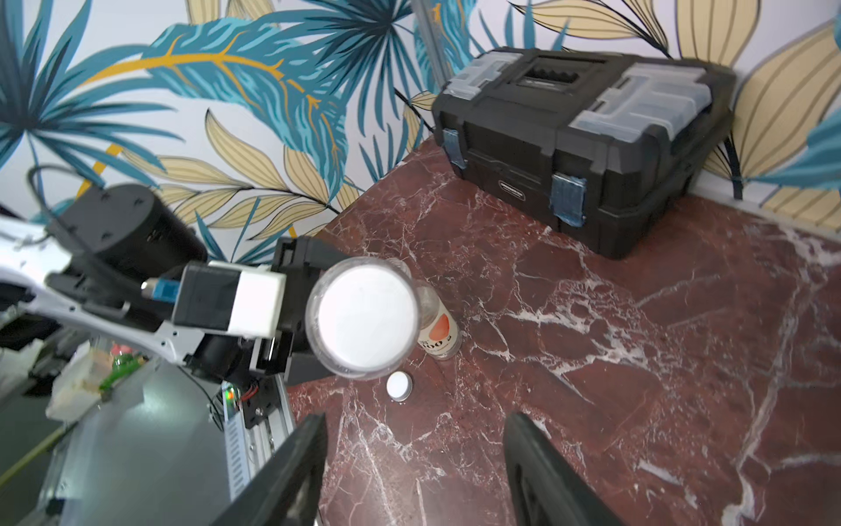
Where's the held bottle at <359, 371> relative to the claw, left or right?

Left.

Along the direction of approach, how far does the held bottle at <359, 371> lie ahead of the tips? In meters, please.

0.02 m.

